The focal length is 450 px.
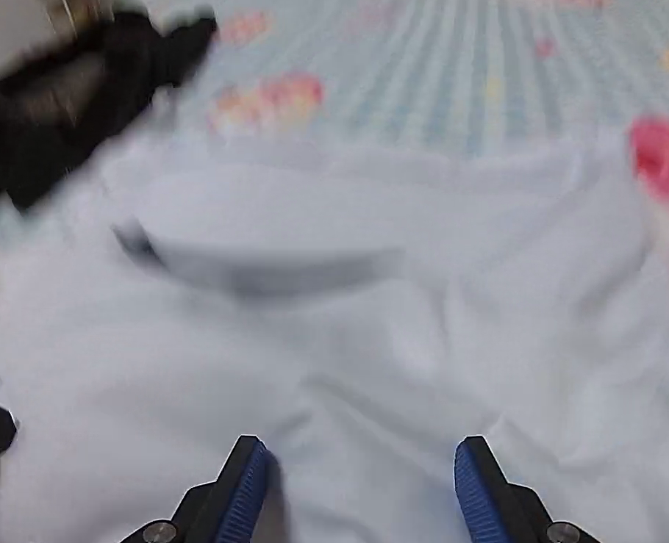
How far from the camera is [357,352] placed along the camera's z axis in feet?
0.526

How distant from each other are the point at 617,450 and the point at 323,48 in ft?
1.586

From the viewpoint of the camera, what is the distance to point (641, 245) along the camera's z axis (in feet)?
0.541

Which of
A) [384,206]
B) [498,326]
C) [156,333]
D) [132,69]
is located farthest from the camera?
[132,69]

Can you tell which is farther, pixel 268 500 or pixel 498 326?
pixel 498 326

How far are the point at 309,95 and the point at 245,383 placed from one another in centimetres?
28.0

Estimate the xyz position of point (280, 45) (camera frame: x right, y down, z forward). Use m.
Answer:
(-0.068, -0.279, 0.506)

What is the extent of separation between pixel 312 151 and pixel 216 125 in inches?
5.30

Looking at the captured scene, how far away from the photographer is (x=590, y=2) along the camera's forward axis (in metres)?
0.534

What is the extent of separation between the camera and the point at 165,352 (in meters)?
0.174

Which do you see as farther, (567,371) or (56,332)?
(56,332)

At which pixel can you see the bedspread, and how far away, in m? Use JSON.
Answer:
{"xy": [506, 45], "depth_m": 0.405}

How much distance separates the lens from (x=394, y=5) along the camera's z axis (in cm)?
57.7

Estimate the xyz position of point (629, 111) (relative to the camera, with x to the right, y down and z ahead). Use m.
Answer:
(0.227, -0.135, 0.285)

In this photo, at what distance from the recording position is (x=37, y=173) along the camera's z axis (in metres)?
0.326

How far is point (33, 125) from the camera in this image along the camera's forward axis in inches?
13.54

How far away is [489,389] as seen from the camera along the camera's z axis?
138 mm

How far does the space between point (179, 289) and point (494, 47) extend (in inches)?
15.27
